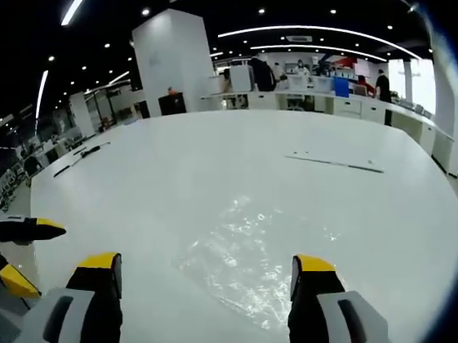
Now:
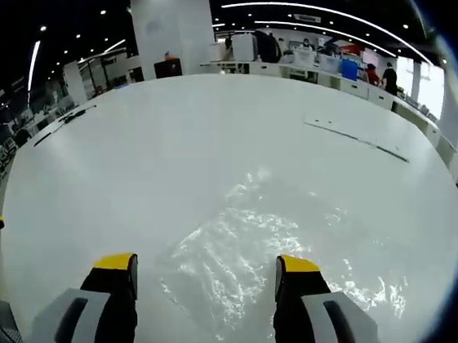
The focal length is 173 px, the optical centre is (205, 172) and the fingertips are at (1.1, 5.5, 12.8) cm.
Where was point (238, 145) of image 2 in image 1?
[232, 178]
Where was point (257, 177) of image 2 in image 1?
[246, 201]
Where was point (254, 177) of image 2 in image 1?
[243, 201]
